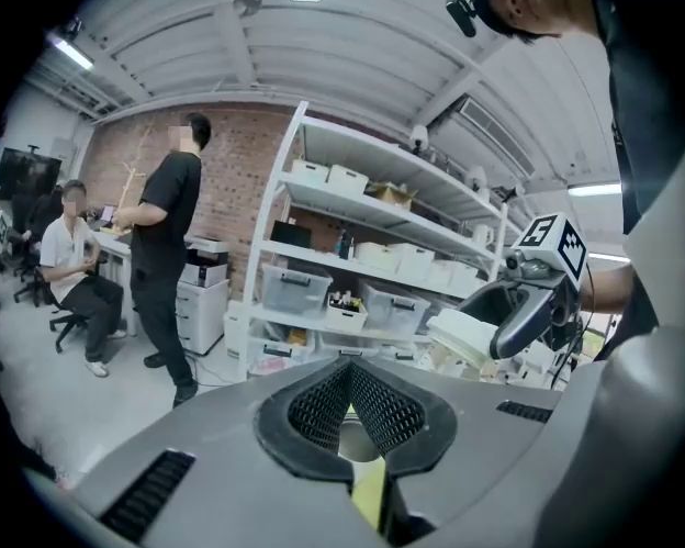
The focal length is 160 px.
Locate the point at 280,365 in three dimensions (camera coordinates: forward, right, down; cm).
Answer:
(100.4, -42.1, 61.6)

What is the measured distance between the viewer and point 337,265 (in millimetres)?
1016

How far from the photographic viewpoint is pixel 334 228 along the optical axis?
63.47 inches

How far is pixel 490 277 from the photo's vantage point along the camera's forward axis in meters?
1.279

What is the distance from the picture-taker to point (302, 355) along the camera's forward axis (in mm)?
982

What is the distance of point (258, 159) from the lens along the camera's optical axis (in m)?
1.386

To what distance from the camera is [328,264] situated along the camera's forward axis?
1006 mm

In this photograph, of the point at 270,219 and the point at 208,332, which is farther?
the point at 270,219

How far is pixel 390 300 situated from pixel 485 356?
3.087ft

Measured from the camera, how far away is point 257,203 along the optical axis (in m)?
1.466

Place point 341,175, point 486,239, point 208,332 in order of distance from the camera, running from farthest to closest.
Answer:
point 486,239 > point 208,332 > point 341,175

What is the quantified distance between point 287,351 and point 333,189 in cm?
102.0

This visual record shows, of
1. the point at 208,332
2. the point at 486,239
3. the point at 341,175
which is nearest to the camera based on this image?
the point at 341,175

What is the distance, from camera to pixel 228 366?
3.639 ft

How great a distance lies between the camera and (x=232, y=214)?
1.435 metres

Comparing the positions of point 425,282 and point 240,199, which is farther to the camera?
point 240,199

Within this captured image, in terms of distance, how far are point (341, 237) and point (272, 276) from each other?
22.75 inches

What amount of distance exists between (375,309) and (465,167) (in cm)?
217.5

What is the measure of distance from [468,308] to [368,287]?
94.6 cm

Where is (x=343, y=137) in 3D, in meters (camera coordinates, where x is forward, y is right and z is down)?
(0.951, 0.000, -0.932)

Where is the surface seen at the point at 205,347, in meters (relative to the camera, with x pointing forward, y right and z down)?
(1.087, -1.137, 0.607)

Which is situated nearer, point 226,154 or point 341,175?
point 341,175

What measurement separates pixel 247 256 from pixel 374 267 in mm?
1254
